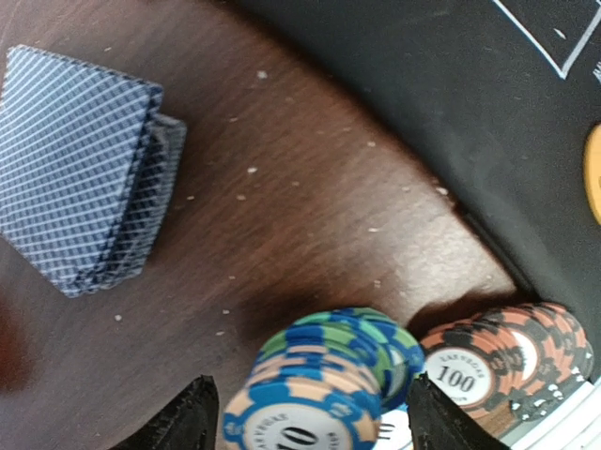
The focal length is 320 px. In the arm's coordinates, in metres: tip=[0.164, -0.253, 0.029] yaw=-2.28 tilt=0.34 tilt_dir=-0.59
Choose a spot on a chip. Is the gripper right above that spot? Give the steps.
Chip: pixel (288, 412)
Going straight down, the gripper lands at: (312, 395)
Offset right in the picture ≈ -0.004 m
Offset up in the picture ≈ 0.011 m (as if seen from straight overhead; perspective puts the point's pixel below the landing spot)
Picture right, in the arm's axes = (cos(yaw), sin(yaw)) = (cos(-2.28), sin(-2.28)) = (-0.651, -0.759)
Picture up, in the arm's axes = (-sin(yaw), cos(yaw)) = (0.759, -0.651)
Move = offset right × picture right + offset up × picture up = -0.004 × (-0.651, -0.759) + 0.011 × (0.759, -0.651) = (0.011, -0.004) m
Goal = tip + move = (0.164, -0.253) + (0.011, -0.004) = (0.175, -0.257) m
Length of the move = √(0.011² + (-0.004)²) = 0.012 m
Lined up (within 0.02 m)? 0.012 < 0.02, so yes
